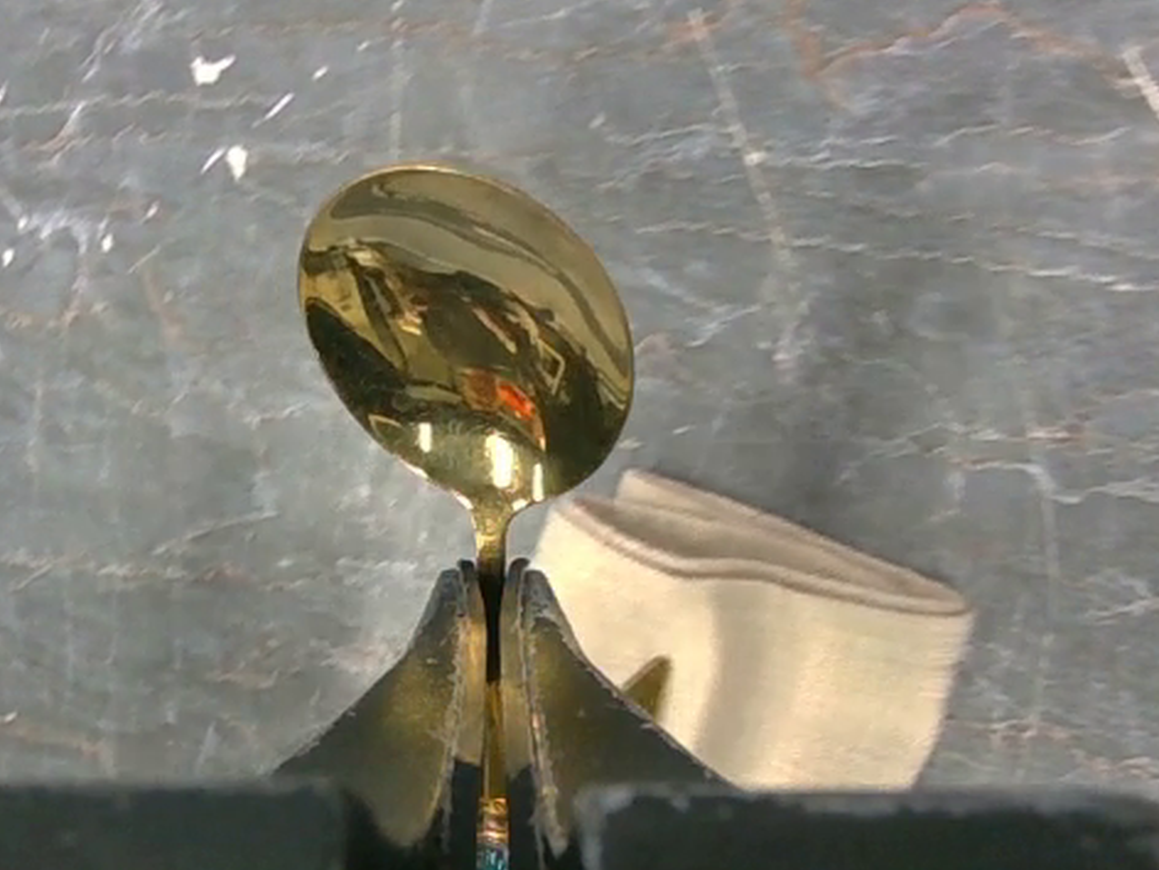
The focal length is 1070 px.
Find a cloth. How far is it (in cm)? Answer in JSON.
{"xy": [809, 635], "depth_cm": 20.8}
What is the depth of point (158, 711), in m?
0.28
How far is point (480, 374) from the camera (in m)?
0.13
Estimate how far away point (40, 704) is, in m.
0.28
